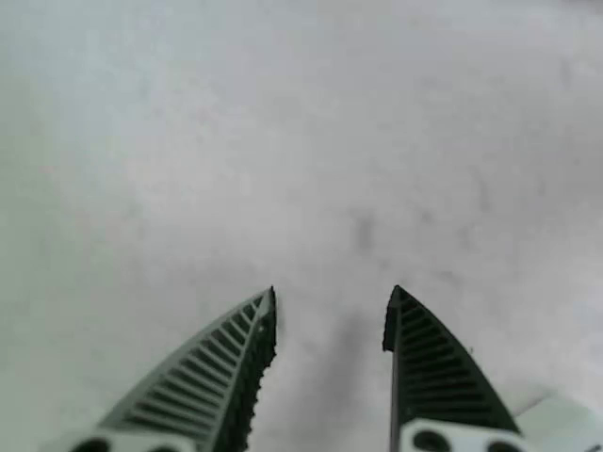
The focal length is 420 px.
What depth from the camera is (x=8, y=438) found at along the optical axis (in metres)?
0.155

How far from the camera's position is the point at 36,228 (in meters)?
0.154

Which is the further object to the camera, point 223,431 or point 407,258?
point 407,258

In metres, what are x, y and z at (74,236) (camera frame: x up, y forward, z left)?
(-0.004, 0.154, 0.082)

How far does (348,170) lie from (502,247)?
0.195 ft

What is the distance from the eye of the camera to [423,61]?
0.486ft

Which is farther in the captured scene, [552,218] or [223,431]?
[552,218]

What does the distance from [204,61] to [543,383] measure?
16.4cm

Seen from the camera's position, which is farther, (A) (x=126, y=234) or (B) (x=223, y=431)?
(A) (x=126, y=234)

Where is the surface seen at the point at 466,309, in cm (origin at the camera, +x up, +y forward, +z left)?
(-2.9, 14.9, -5.8)

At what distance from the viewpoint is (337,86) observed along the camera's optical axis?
149 millimetres

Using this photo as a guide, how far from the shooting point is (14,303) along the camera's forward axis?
0.154 metres

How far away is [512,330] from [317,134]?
0.316 ft

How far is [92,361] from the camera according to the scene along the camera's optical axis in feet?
0.505

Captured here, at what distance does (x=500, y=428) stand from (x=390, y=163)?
0.302 feet

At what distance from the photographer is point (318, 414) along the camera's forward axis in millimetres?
152

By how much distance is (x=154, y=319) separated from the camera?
0.153 m

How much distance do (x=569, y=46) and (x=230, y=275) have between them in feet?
0.466

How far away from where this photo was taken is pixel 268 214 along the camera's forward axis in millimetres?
151

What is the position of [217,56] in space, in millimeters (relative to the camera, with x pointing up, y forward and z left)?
(61, 151, 30)
